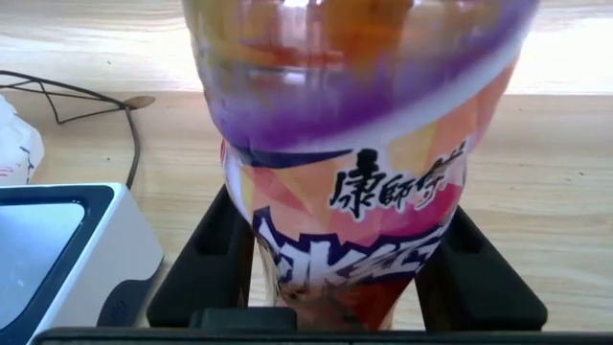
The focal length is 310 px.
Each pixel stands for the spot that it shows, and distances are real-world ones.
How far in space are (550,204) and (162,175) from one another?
13.42 inches

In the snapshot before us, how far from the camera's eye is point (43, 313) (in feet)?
0.416

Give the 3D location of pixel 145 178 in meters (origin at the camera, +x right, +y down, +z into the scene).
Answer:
(-0.158, 0.007, 0.308)

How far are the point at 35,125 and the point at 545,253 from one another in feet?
1.859

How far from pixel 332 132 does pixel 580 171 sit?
314mm

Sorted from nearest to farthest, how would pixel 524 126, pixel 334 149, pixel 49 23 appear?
pixel 334 149, pixel 524 126, pixel 49 23

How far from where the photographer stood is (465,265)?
76 millimetres

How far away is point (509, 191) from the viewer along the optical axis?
257mm

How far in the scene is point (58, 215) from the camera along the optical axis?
166 mm

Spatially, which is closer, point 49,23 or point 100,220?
point 100,220

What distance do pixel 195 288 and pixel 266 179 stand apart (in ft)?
0.100

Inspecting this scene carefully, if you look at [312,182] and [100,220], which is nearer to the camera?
[312,182]

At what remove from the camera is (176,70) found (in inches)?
17.70

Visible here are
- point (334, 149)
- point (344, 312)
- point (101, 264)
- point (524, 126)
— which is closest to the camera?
point (334, 149)

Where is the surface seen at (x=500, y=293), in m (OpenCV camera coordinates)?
(0.043, 0.027, 0.069)

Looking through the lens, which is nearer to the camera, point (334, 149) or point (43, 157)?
point (334, 149)

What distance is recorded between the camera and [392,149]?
0.061 metres

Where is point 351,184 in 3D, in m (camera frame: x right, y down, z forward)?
(0.009, 0.003, 0.064)

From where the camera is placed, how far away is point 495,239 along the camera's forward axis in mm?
220

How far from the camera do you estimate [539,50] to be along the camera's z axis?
34.8cm

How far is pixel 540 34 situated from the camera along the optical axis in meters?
0.339

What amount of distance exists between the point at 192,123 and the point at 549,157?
1.251 feet

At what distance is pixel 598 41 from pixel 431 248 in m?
0.414
